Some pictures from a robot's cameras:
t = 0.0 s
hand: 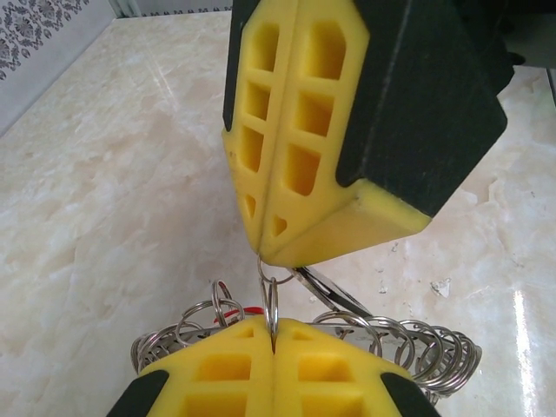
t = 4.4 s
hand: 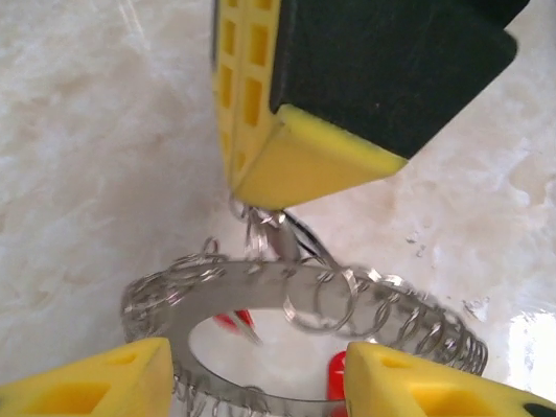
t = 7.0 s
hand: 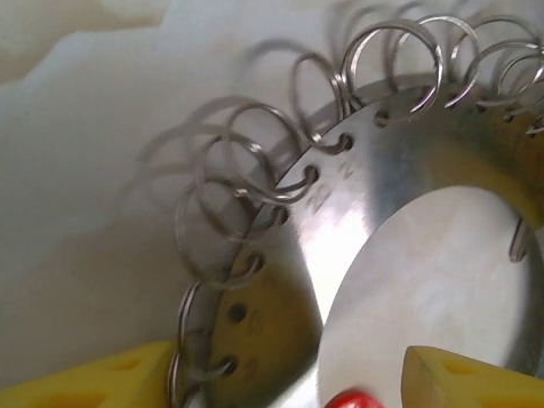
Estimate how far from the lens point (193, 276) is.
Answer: 3.8 inches.
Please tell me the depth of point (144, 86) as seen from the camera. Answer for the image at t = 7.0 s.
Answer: Point (144, 86) sits about 3.4 inches away.
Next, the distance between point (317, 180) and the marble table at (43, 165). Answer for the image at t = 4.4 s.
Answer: Looks like 12.7 inches.
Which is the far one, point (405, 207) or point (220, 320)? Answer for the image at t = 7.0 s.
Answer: My answer is point (405, 207).
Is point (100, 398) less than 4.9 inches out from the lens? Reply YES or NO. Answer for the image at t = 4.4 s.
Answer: YES.
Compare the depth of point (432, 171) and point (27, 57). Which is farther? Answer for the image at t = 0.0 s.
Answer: That's point (27, 57).
